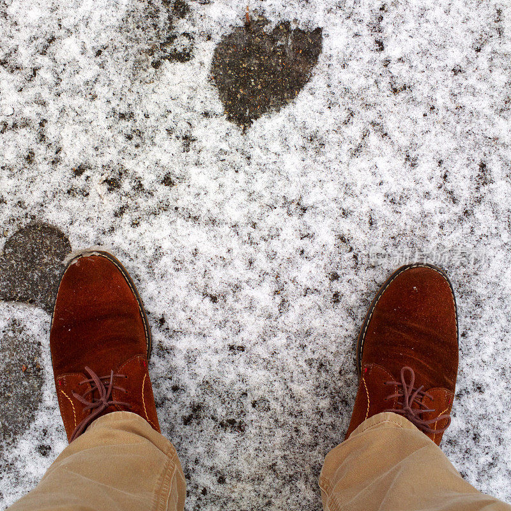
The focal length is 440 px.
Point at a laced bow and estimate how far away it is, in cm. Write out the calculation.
Location: (97, 402)
Edges: (71, 441), (113, 371)
Size in pixels = sqrt((113 - 71)^2 + (441 - 371)^2) = 82 px
Physical size ≈ 8.6 cm
Distance = focal length * physical size / size in pixels = 440 * 8.6 / 82 = 46.1 cm
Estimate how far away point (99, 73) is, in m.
0.500
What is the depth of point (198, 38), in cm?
50.1
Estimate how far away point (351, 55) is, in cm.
50.0
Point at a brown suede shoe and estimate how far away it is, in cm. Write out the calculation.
Location: (99, 344)
Edges: (94, 251), (103, 414)
Size in pixels = sqrt((103 - 94)^2 + (414 - 251)^2) = 163 px
Physical size ≈ 17.9 cm
Distance = focal length * physical size / size in pixels = 440 * 17.9 / 163 = 48.3 cm
